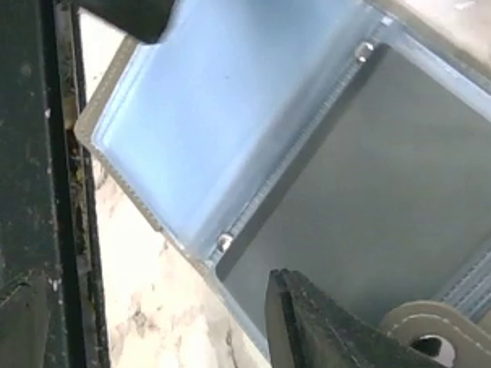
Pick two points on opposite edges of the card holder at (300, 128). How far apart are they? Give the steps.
Actual span ≈ 9.7 cm
Opposite edges: (248, 331), (451, 48)
Apparent span = √((451 − 248)² + (331 − 48)²) = 348 px
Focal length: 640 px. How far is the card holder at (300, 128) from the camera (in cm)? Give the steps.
Distance = focal length × actual span ÷ apparent span = 640 × 9.7 ÷ 348 = 17.8 cm
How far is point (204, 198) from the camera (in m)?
0.205
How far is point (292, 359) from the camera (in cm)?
12.5
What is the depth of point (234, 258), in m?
0.196
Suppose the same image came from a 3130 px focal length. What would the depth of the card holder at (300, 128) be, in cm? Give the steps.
Distance = focal length × actual span ÷ apparent span = 3130 × 9.7 ÷ 348 = 87.2 cm
